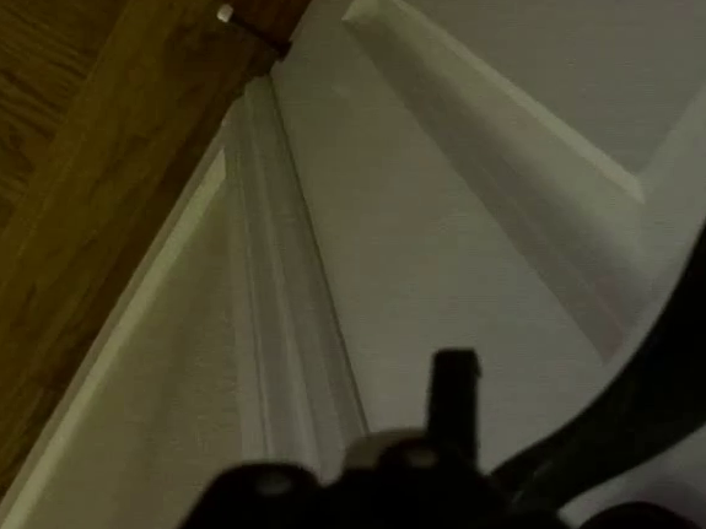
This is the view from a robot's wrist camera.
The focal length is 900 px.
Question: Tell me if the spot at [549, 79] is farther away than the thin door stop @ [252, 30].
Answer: No

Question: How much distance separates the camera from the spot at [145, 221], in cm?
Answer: 111.5 cm

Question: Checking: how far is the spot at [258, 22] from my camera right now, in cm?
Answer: 104.5 cm

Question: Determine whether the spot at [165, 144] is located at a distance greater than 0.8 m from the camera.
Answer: Yes

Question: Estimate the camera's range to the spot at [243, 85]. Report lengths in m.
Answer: 1.069 m

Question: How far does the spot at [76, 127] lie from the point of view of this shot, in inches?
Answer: 41.9 in

